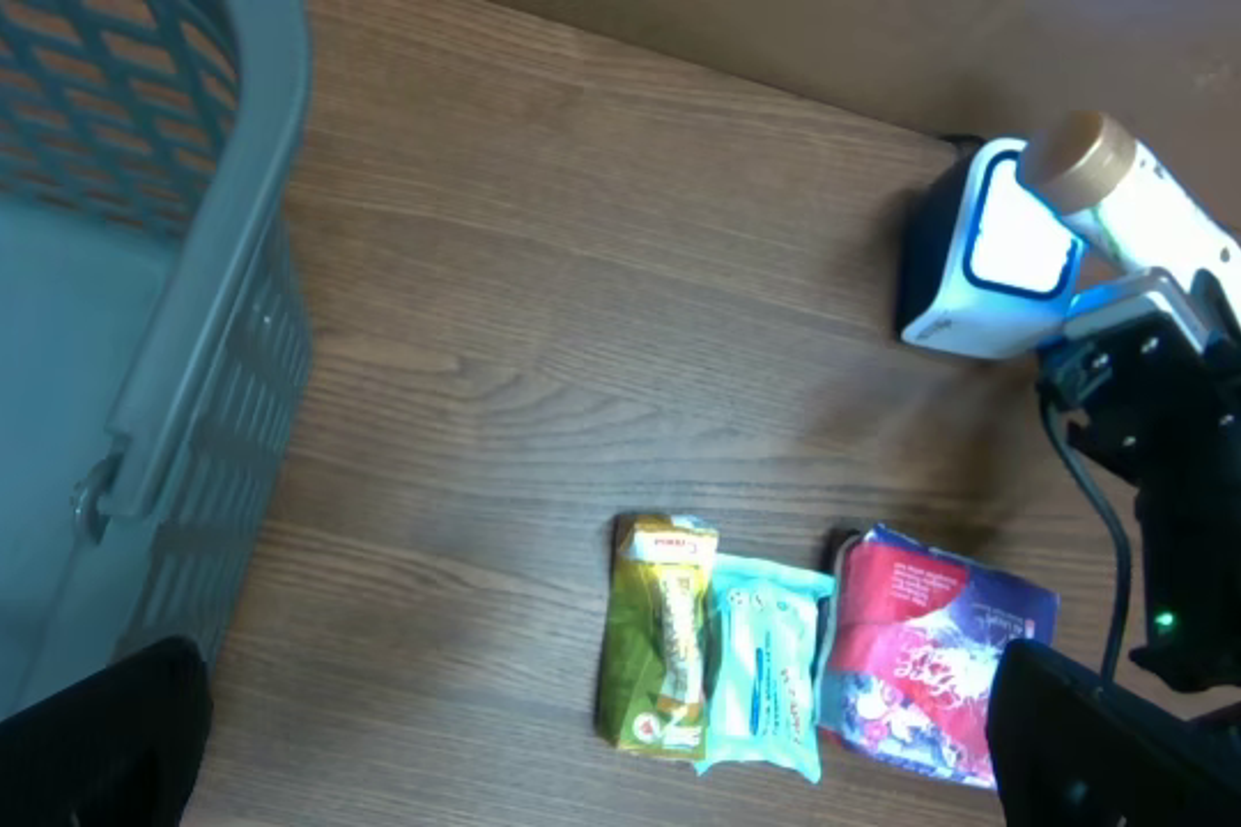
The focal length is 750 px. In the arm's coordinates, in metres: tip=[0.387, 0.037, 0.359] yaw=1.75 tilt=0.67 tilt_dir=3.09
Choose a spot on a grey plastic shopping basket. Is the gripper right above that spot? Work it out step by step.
Grey plastic shopping basket: at (81, 343)
Spot straight below the gripper: (474, 584)
Gap right in the image ≈ -0.229 m
Gap up in the image ≈ 0.133 m
Image right, in the arm's axes = (cos(yaw), sin(yaw)) = (cos(1.75), sin(1.75)) = (-0.178, 0.984)
Image up, in the arm's axes = (-sin(yaw), cos(yaw)) = (-0.984, -0.178)
Move = gap right * image right + gap up * image up = -0.229 * (-0.178, 0.984) + 0.133 * (-0.984, -0.178) = (-0.090, -0.249) m
New position = tip + move = (0.387, 0.037) + (-0.090, -0.249) = (0.297, -0.212) m
Length of the move = sqrt((-0.090)^2 + (-0.249)^2) = 0.265 m
Lined up (within 0.02 m)? 0.265 >= 0.02, so no
